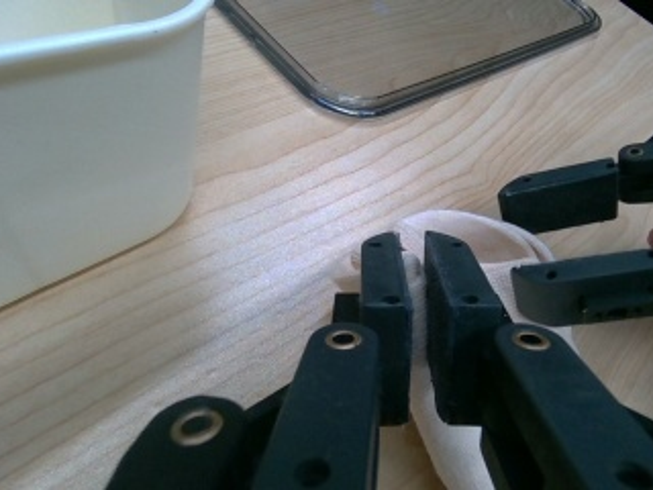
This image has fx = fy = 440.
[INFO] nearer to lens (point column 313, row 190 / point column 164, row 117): point column 164, row 117
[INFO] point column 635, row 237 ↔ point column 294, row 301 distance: 17.6 cm
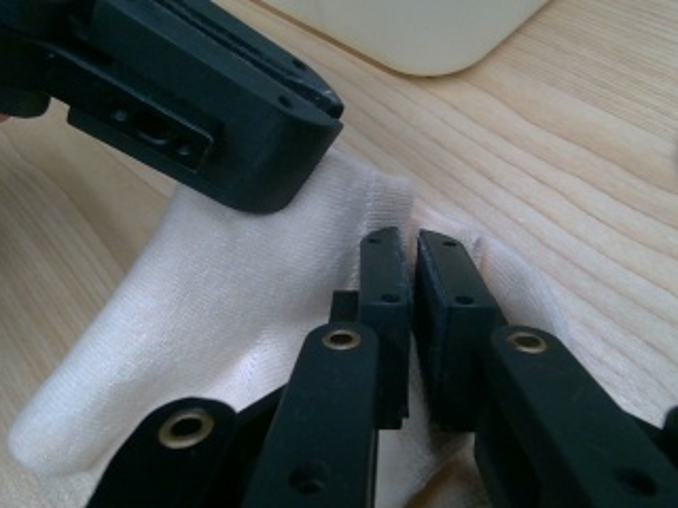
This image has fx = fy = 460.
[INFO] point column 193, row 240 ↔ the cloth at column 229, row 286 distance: 1.3 cm
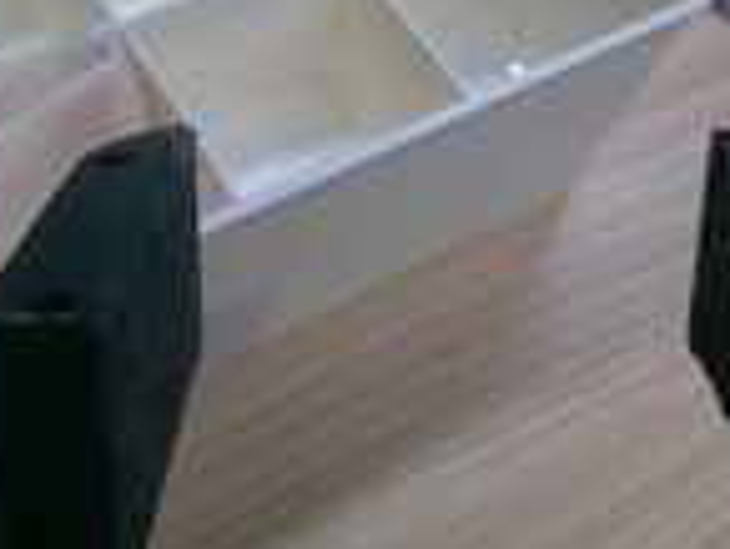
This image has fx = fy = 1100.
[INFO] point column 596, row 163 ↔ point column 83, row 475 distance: 23.4 cm
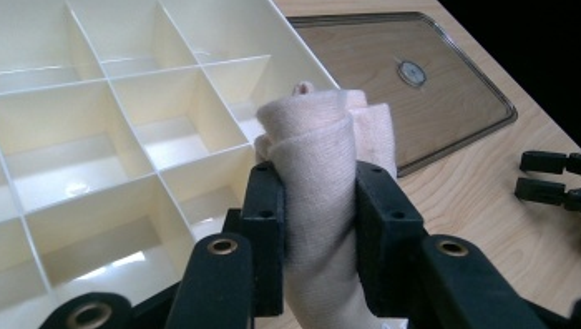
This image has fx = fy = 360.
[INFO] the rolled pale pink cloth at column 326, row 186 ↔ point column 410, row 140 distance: 29.3 cm
